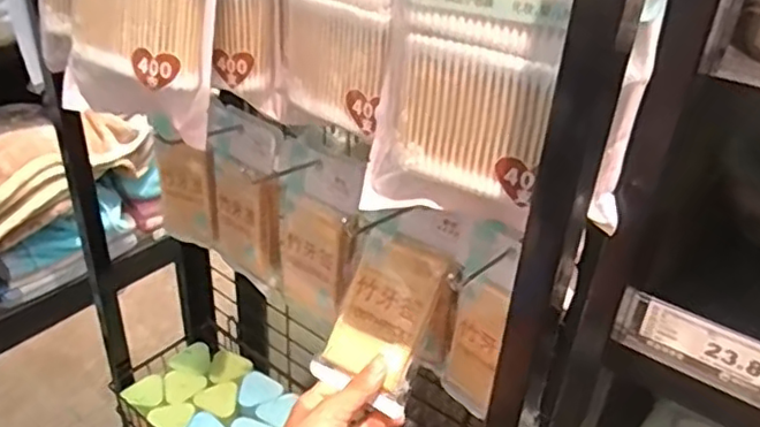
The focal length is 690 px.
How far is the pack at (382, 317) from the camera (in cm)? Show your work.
Edge pixels: (407, 238), (336, 390)
Physical size: about 13.1 cm
Size in pixels = sqrt((407 - 336)^2 + (390 - 238)^2) = 168 px
Distance = focal length * physical size / size in pixels = 690 * 13.1 / 168 = 53.8 cm
